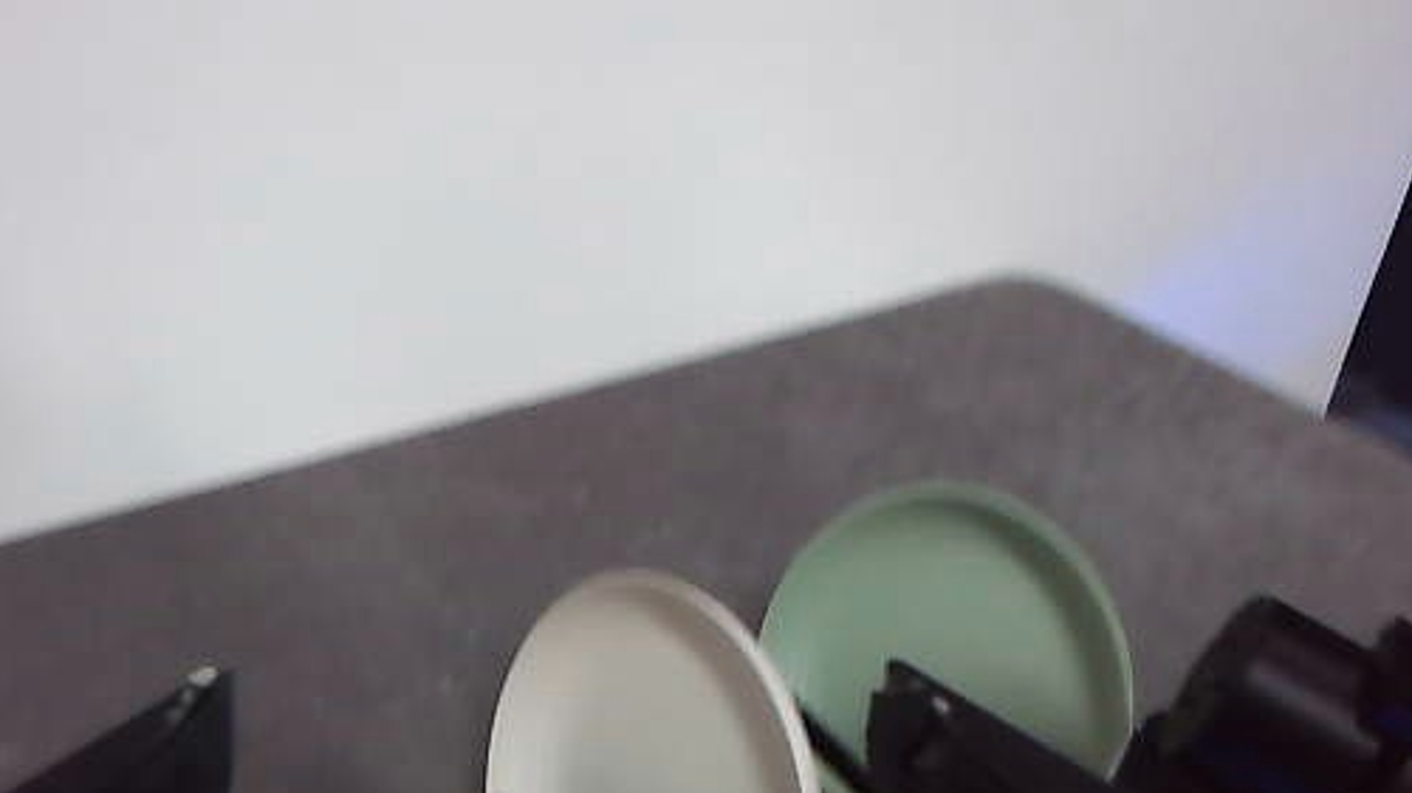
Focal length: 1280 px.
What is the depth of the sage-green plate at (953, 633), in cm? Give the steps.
Real size ≈ 17.9 cm
Edge pixels: (767, 612), (1122, 633)
Apparent size = √((1122 − 767)² + (633 − 612)²) = 356 px
Depth = focal length × real size / apparent size = 1280 × 17.9 / 356 = 64.4 cm
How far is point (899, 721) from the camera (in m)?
0.13
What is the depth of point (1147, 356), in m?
1.11
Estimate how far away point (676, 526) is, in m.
0.89
